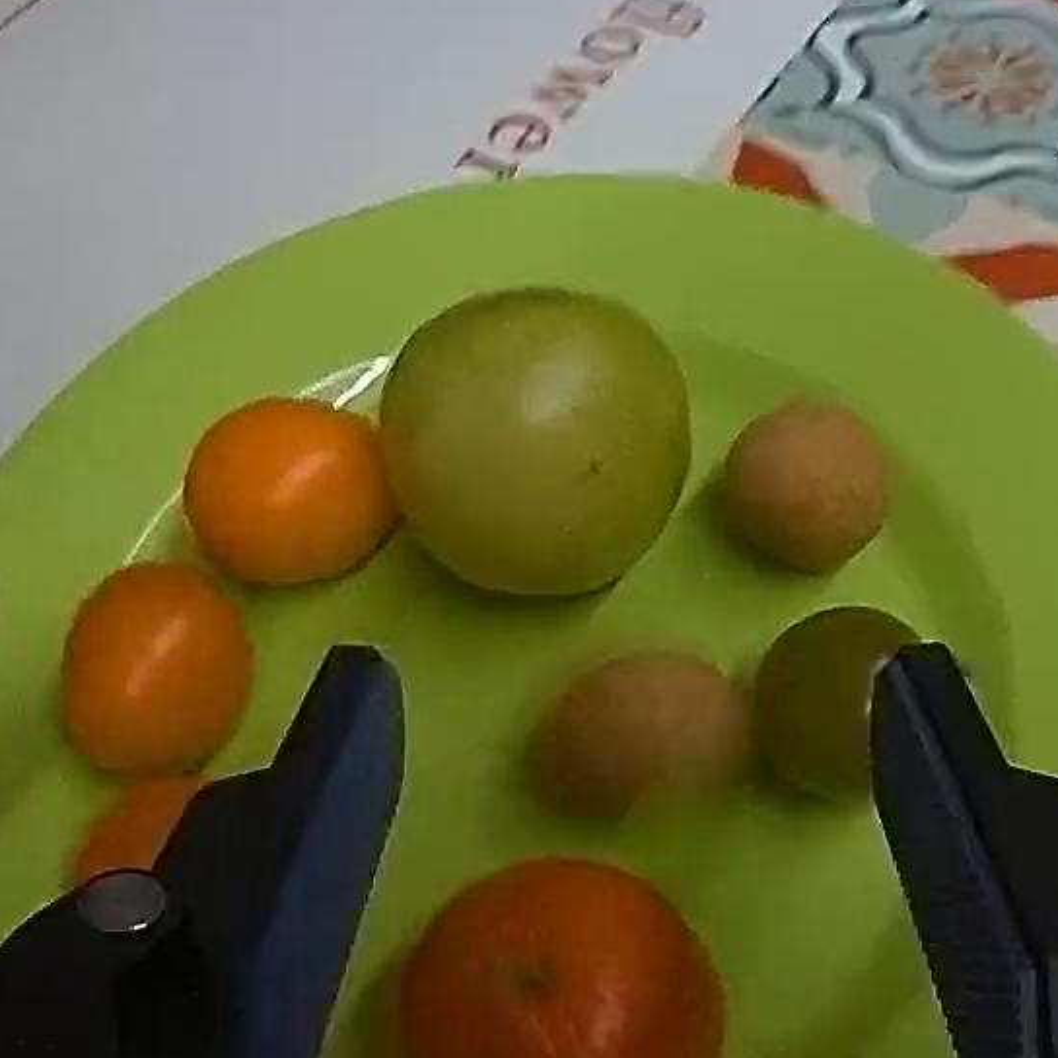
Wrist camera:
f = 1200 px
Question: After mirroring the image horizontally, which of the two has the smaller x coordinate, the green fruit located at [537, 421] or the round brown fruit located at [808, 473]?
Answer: The round brown fruit

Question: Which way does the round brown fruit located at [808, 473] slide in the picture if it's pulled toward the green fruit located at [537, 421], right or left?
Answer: Left

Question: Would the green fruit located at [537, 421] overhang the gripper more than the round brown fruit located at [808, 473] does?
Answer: Yes

